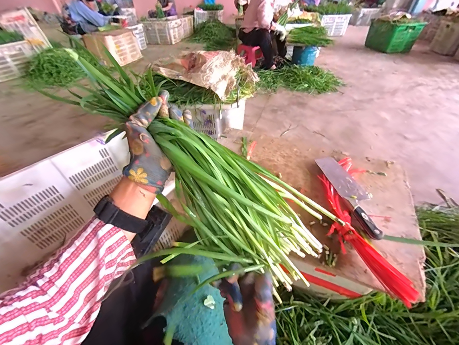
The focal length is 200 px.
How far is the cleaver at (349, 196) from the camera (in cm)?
56.5
